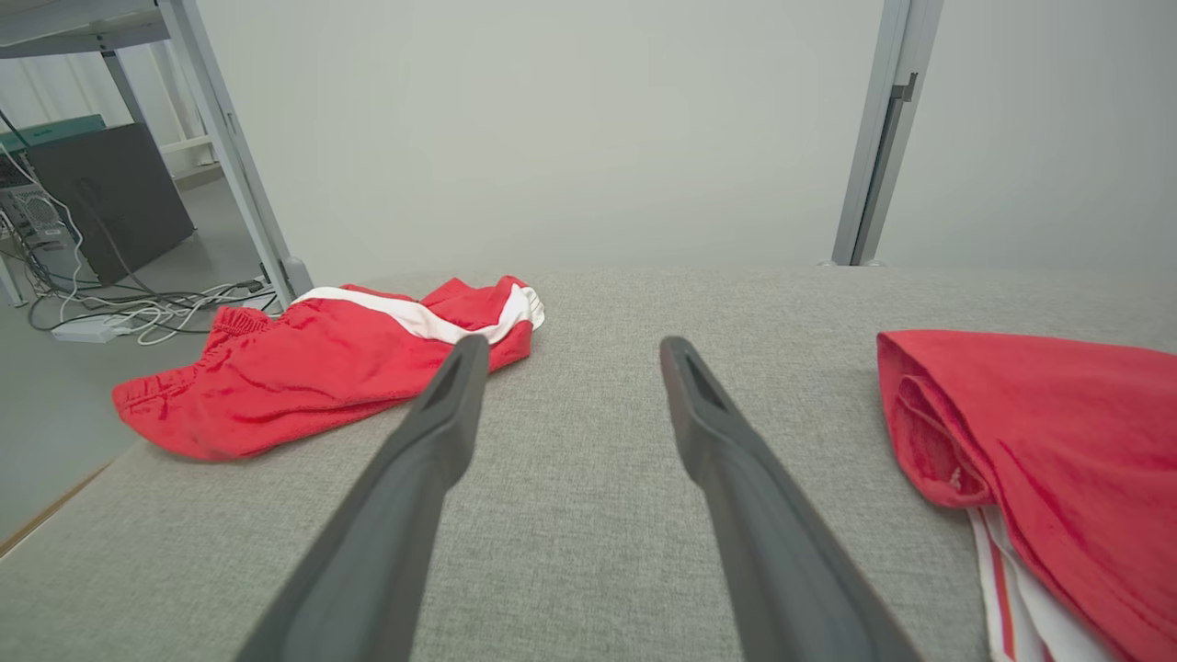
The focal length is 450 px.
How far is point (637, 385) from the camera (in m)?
0.275
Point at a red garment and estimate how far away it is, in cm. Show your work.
Position in the image: (296, 373)
Edge pixels: (123, 420), (524, 284)
Span in pixels = sqrt((524 - 123)**2 + (420 - 284)**2) = 423 px
Actual span ~ 26.6 cm
Distance from the camera = focal length * actual span / span in pixels = 450 * 26.6 / 423 = 28.3 cm
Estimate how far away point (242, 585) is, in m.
0.191
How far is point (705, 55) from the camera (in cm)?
58.1
